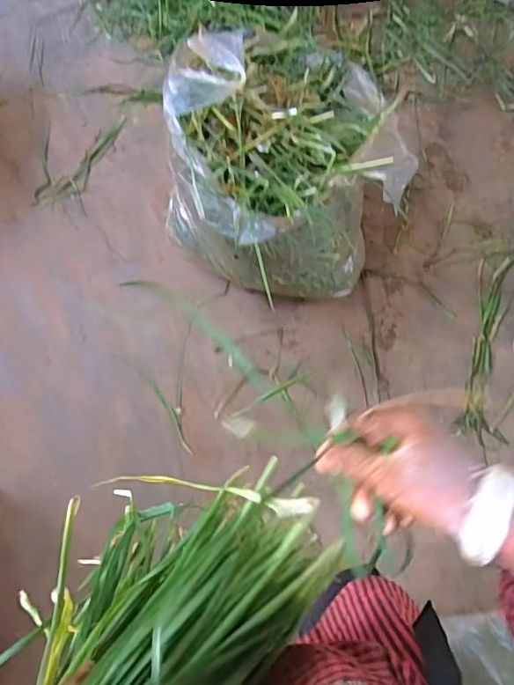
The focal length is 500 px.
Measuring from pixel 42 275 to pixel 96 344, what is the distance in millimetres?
286

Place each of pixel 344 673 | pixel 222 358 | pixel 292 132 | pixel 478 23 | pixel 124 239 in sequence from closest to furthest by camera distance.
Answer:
pixel 344 673 < pixel 292 132 < pixel 222 358 < pixel 124 239 < pixel 478 23

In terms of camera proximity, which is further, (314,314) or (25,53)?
(25,53)

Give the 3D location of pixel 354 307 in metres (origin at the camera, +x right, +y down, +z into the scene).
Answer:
(0.262, -0.094, 1.358)

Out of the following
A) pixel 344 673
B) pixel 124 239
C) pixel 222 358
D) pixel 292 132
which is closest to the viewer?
pixel 344 673

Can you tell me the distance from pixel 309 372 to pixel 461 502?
3.172 feet

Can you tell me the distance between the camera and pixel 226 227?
111.8 cm

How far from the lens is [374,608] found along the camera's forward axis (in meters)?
0.569

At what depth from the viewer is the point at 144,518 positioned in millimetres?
534

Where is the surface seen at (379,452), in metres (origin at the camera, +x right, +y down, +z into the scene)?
(0.086, 0.077, 0.353)

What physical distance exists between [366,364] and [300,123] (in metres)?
0.599

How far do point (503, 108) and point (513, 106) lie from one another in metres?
0.031

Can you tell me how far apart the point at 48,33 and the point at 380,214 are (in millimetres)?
1418

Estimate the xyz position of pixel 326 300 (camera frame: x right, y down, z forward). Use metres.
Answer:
(0.187, -0.113, 1.365)

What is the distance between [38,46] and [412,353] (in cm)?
170.6

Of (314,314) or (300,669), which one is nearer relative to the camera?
(300,669)

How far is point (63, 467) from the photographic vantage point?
4.058 ft

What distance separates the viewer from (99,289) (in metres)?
1.393

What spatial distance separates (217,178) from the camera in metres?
1.062

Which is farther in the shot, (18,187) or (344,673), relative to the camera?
(18,187)

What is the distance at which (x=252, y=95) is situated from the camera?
1089 millimetres

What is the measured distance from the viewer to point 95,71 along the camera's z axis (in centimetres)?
173.3

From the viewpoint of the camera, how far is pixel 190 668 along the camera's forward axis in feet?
1.102
